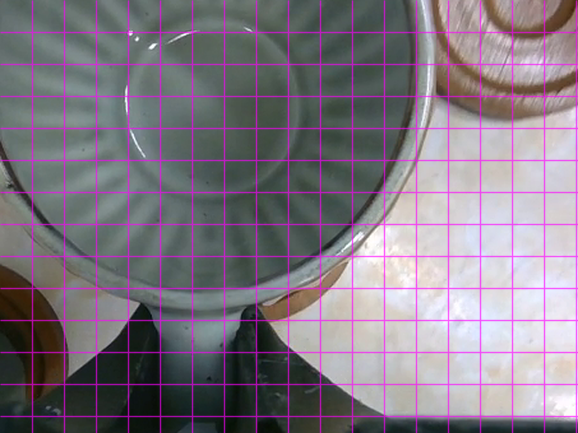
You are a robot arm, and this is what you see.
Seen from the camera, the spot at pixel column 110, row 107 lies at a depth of 0.128 m.
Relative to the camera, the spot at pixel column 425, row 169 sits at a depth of 0.278 m.
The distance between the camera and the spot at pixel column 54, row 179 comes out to 0.109 m.
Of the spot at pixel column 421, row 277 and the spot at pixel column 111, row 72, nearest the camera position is the spot at pixel column 111, row 72.
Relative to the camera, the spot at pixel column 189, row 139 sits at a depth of 0.136 m.
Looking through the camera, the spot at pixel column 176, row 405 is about 0.113 m away.
